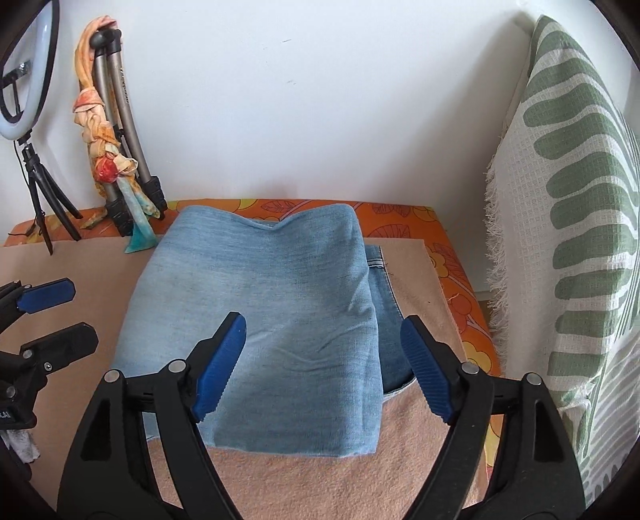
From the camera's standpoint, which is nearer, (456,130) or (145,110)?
(145,110)

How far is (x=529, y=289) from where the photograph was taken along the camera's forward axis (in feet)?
0.756

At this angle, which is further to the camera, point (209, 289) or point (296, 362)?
point (209, 289)

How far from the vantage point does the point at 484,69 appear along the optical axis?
221mm

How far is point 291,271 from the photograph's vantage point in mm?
243

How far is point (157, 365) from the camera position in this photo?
0.515 feet

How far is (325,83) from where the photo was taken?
0.842 feet

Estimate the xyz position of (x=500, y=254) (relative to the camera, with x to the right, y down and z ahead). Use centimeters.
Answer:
(24.3, 0.2, 27.1)

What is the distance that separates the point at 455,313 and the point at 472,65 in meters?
0.344

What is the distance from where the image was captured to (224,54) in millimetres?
210

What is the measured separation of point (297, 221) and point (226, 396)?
190mm

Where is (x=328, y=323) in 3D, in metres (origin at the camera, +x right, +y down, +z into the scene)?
(0.006, 0.057, 0.196)

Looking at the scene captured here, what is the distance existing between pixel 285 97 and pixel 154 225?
0.273 metres

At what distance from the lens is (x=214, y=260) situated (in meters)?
0.242

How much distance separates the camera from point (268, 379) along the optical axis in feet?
0.549

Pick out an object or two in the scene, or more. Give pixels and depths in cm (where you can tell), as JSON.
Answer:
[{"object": "peach-coloured cloth", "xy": [320, 484]}, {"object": "orange floral cover", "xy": [404, 218], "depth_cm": 38.8}, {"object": "green-and-white patterned blanket", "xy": [576, 240]}, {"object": "orange patterned scarf", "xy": [102, 160]}, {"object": "pants", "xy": [264, 320], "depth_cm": 20.5}, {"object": "ring light", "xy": [24, 72]}]

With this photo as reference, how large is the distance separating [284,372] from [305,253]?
0.120 m
